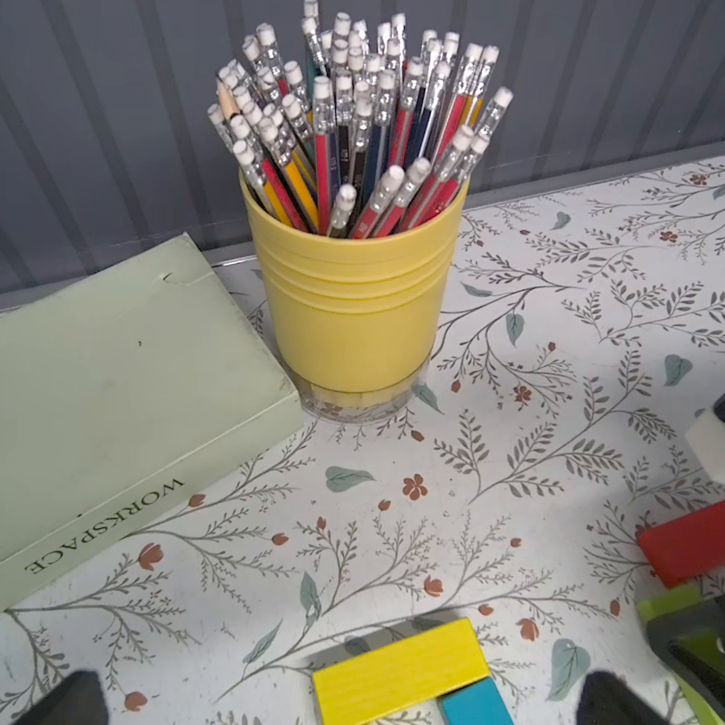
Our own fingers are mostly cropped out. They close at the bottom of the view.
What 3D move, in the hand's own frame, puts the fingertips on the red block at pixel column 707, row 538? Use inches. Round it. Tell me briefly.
Shift 8 in right, 4 in down and 7 in forward.
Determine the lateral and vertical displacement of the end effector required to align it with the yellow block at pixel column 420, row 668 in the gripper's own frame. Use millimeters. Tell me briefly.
It's 43 mm right and 143 mm down.
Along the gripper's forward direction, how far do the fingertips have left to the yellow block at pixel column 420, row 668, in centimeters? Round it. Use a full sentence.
Measured along the approach axis, the fingertips are short of the yellow block at pixel column 420, row 668 by 11 cm.
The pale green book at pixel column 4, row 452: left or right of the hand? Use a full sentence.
Aligning the TCP with the pale green book at pixel column 4, row 452 requires a shift to the left.
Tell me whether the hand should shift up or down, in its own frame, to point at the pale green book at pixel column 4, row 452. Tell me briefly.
Shift down.
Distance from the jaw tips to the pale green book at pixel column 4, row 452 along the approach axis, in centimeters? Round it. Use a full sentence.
Depth-wise, along the approach, the pale green book at pixel column 4, row 452 lies in front of the fingers by 20 cm.
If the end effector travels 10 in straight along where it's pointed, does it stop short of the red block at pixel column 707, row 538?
Nope
